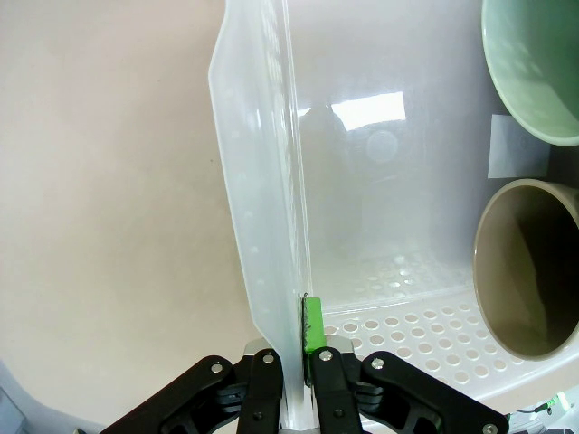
<question>Is the spot at (323, 278) nearer to the camera than the spot at (346, 21), or the other way round?</question>
<answer>the spot at (346, 21)</answer>
<question>Verify: the spot at (99, 372) has smaller depth from the camera than the spot at (223, 80). Yes or no?</question>
<answer>no</answer>
<question>Find the depth of the spot at (379, 313). In cm, please. Say it as you would aloud.</question>
<answer>twenty-three centimetres</answer>
<question>Depth of the spot at (464, 150) from the viewer? In cm, please. Say it as you would aloud.</question>
<answer>twenty centimetres</answer>
<question>Compute the norm of the vector from the spot at (323, 278) to the spot at (99, 372). In cm, please. Say it as you would aloud.</question>
<answer>twenty-seven centimetres</answer>
<question>distance from the spot at (464, 150) to the spot at (346, 21)? In cm, please. Say it as you would aloud.</question>
<answer>twelve centimetres</answer>
